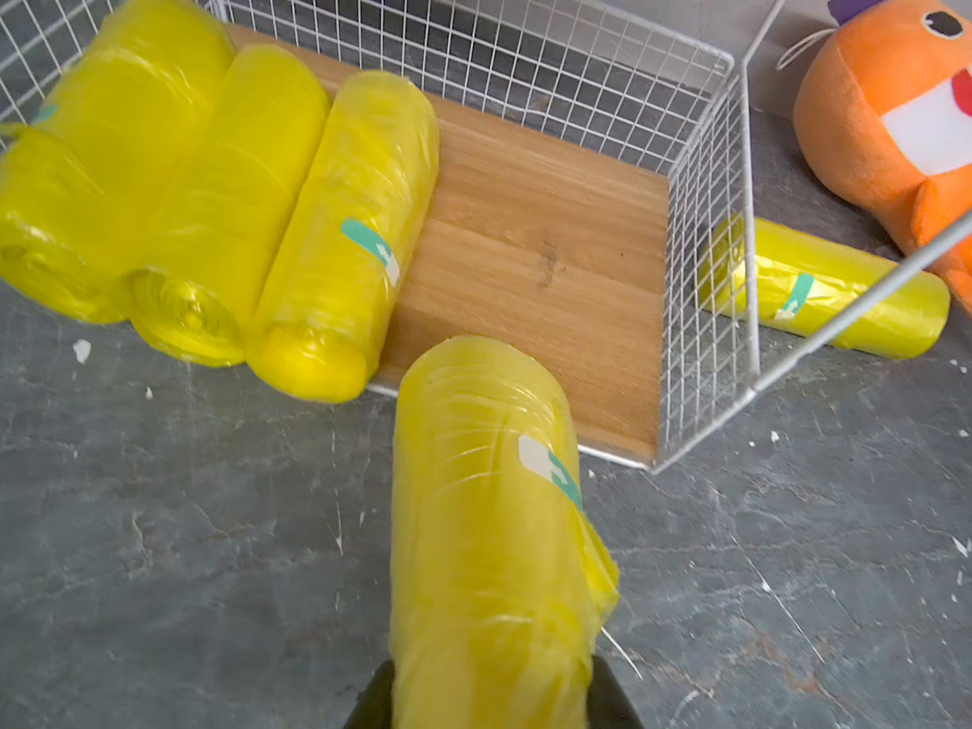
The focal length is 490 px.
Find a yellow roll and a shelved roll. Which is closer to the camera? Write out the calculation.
Yellow roll: pixel (504, 576), depth ≈ 8.4 cm
Shelved roll: pixel (326, 306), depth ≈ 16.9 cm
Depths: 8.4 < 16.9
Answer: yellow roll
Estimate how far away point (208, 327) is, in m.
0.186
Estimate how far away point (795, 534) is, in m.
0.240
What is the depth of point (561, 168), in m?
0.299
